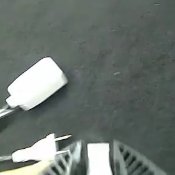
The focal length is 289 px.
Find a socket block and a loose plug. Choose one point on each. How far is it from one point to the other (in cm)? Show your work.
Socket block: pixel (37, 83), depth ≈ 28.9 cm
Loose plug: pixel (39, 148), depth ≈ 26.8 cm
Difference across the image ≈ 6.2 cm
Depth difference = 28.9 - 26.8 = 2.1 cm
Straight-line distance = √(difference across the image² + depth difference²) = √(6.2² + 2.1²) = 6.5 cm
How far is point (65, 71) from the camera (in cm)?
30.9
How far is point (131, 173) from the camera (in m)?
0.109
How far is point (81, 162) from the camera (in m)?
0.122
